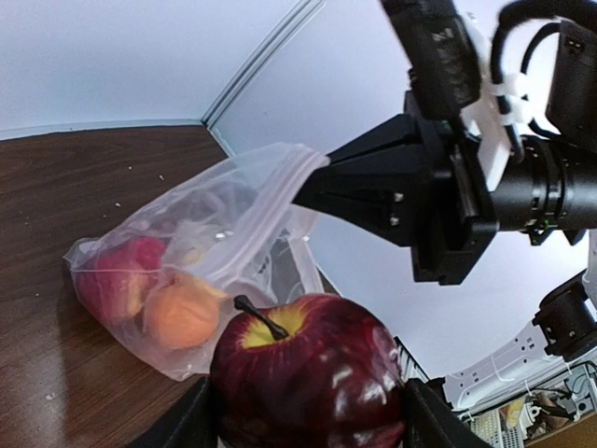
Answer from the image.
Work out how far the surface at (145, 60) is from the surface at (566, 335).
Answer:
Approximately 749 mm
which of the surface at (357, 347) and the surface at (159, 119) does the camera see from farther away
Answer:
The surface at (159, 119)
Tell me the distance from the camera to the surface at (460, 206).
Answer:
Approximately 128 mm
What distance separates the surface at (357, 347) from the surface at (446, 257)?
Answer:
Approximately 76 mm
Are the camera and the surface at (566, 335) more than 200 mm apart? (Y/N)
Answer:
Y
So how far away from us is the surface at (145, 60) in this picture?
Answer:
Approximately 428 mm
Depth ordering question: the surface at (446, 257) in front of the surface at (567, 244) relative to the camera? (Y/N)
Answer:
Y
